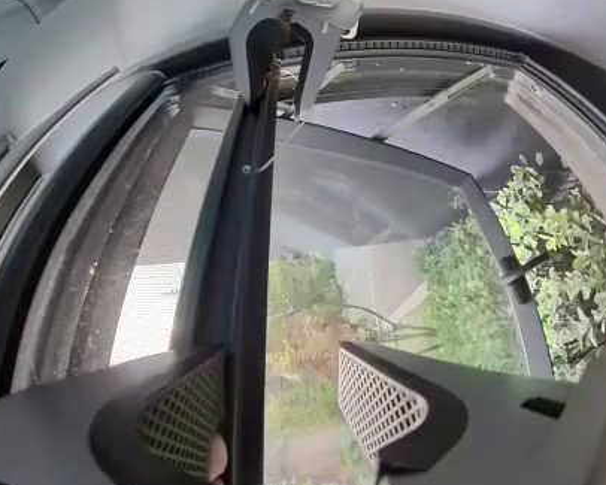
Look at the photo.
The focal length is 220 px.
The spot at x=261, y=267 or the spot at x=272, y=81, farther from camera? the spot at x=272, y=81
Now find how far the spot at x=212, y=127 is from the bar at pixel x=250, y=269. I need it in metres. approx. 0.43 metres
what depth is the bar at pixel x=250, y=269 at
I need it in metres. approx. 0.11 metres
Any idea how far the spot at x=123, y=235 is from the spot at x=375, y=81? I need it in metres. approx. 0.51 metres
